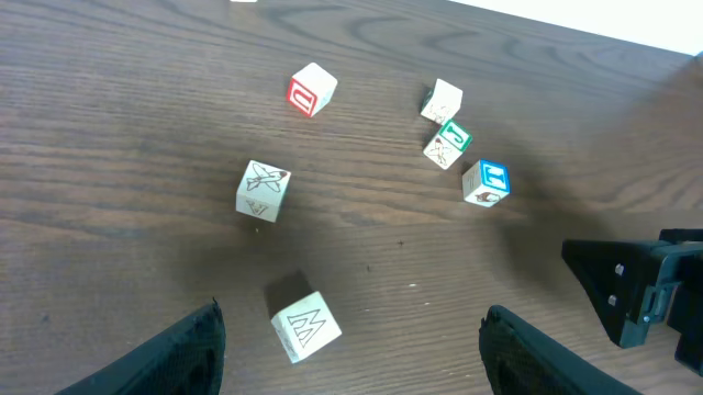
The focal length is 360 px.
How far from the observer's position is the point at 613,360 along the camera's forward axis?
31.1 cm

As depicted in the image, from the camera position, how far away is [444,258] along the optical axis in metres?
0.30

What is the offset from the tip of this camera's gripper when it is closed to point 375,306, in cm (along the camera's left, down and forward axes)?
(-1.6, 4.6, 16.8)

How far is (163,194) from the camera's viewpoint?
0.25m

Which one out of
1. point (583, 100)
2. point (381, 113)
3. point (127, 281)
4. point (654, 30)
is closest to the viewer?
point (127, 281)

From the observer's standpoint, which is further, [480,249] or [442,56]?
[442,56]

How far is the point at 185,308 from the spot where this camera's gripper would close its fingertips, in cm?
16.8

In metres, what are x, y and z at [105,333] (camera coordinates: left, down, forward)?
(0.143, 0.077, 0.203)

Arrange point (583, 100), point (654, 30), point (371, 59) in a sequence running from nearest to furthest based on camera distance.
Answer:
point (371, 59) < point (583, 100) < point (654, 30)

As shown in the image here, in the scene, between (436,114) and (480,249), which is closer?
(480,249)

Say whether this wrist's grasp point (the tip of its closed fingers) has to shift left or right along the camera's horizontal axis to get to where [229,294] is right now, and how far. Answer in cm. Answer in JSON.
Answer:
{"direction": "left", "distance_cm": 8.2}

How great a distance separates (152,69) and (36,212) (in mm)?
143

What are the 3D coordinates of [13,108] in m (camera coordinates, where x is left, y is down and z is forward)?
(0.236, -0.063, 0.245)

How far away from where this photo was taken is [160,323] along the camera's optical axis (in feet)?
0.70

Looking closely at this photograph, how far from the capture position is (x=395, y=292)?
0.900ft

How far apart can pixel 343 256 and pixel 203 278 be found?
3.92 inches

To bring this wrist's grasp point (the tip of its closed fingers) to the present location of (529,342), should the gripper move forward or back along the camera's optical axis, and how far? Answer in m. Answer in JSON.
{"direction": "back", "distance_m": 0.023}

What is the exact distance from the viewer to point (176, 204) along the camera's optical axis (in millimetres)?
251

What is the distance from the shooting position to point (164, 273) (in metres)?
0.23

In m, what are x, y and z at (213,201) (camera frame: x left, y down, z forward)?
(0.103, 0.002, 0.261)

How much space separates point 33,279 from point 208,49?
8.94 inches

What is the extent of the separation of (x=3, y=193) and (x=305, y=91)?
21.6 centimetres

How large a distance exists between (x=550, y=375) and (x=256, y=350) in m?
0.20

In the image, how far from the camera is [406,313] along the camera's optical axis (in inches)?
10.59

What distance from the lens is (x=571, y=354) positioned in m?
0.07

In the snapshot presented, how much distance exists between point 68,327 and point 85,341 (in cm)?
1.2
